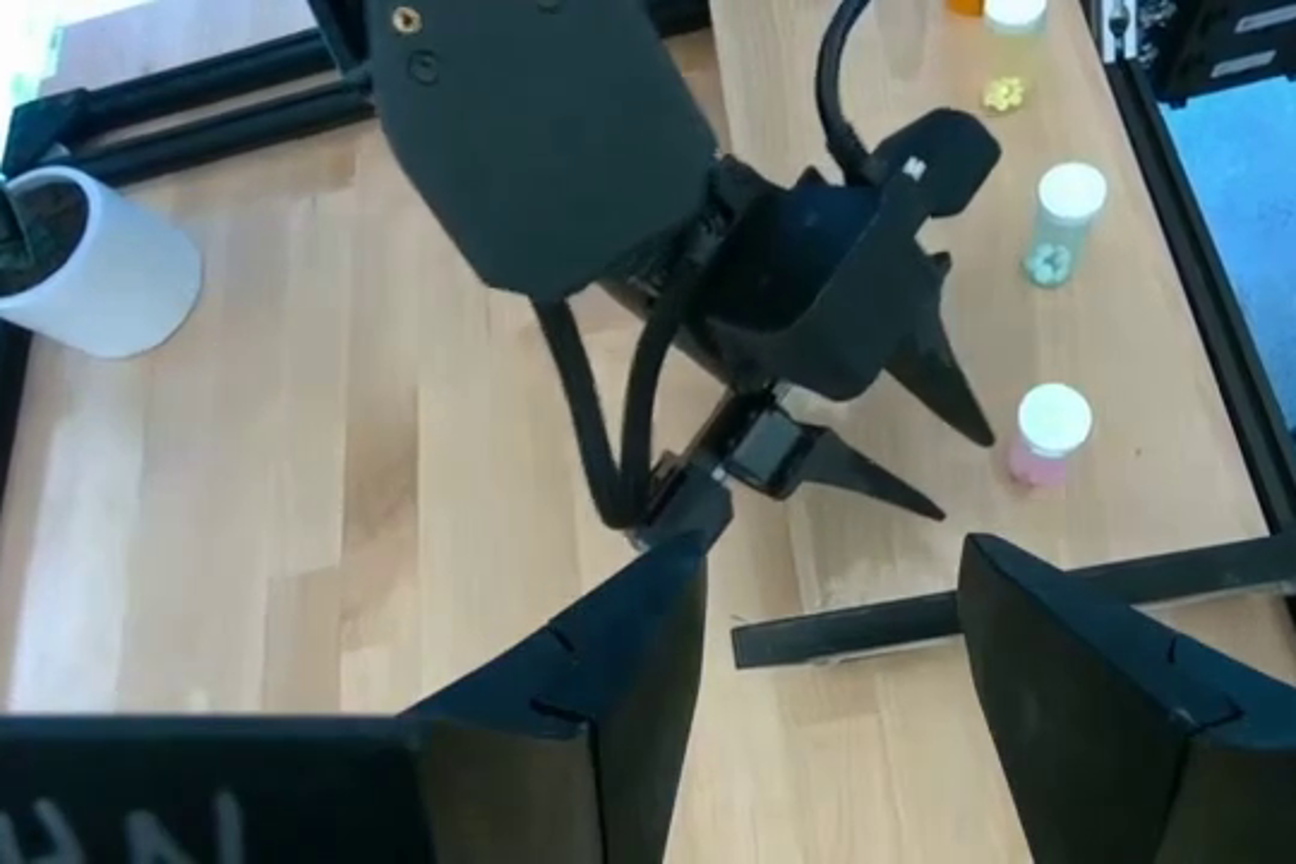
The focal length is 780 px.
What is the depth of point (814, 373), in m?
0.21
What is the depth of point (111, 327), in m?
0.48
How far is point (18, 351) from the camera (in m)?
0.52
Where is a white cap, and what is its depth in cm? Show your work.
Pixel: (1054, 406)
Endpoints: (1018, 421), (1090, 421)
Size in the image = 1090 - 1018 = 72 px
Real size ≈ 2.6 cm
Depth = focal length · real size / size in the image = 780 · 2.6 / 72 = 28.2 cm
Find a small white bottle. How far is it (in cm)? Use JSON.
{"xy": [1071, 190], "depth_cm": 31.3}
